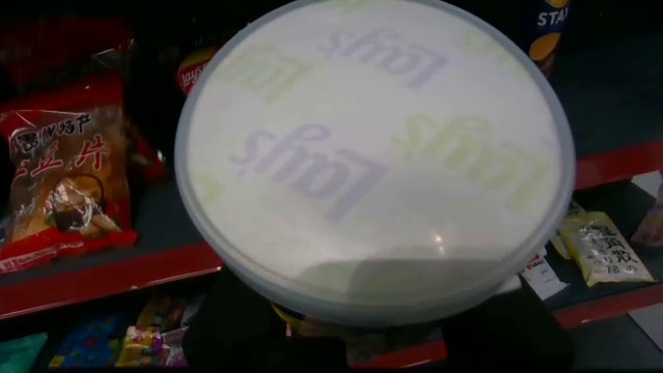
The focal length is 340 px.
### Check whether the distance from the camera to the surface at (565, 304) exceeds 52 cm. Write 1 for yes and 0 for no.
1

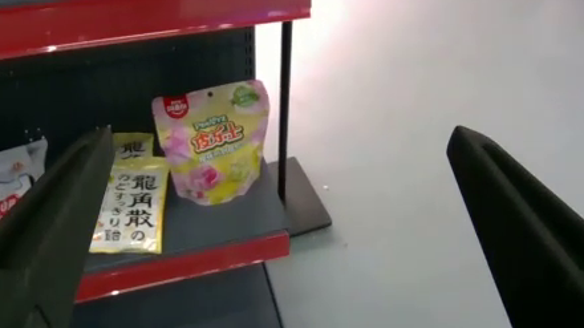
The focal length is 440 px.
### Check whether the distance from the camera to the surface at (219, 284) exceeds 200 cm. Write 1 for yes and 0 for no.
0

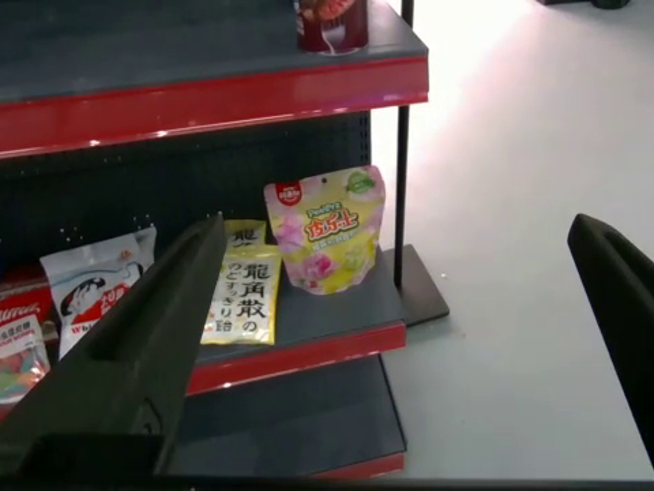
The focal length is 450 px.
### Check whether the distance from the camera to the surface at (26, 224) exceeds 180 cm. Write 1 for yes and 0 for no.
0

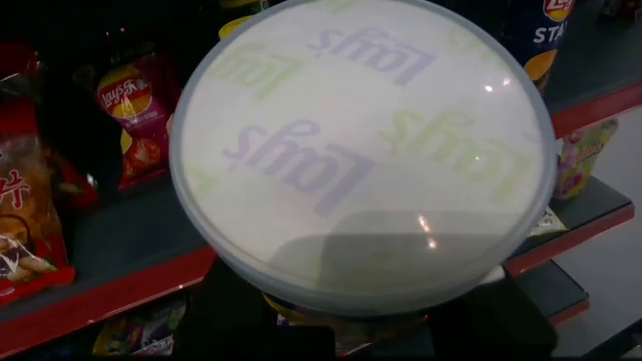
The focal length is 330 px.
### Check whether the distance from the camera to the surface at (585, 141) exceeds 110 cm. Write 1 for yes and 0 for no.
0

